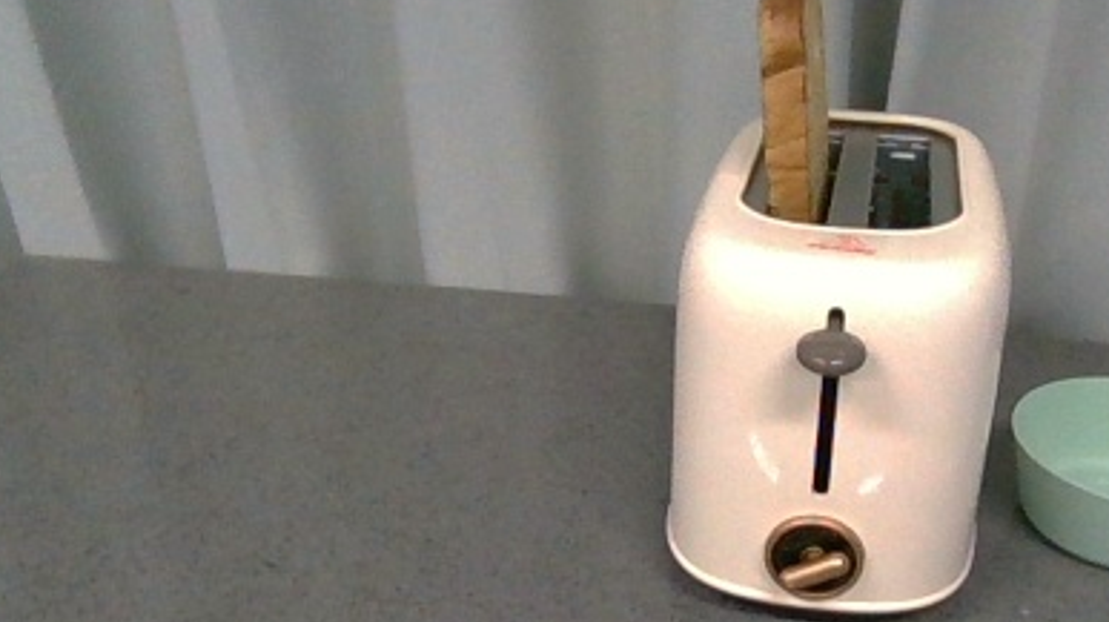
Which vertical edge of the frame is not the closest one to the cream two-slot toaster, left or right? Answer: left
Would the horizontal pixel coordinate of the centre be larger than that of the cream two-slot toaster? Answer: no
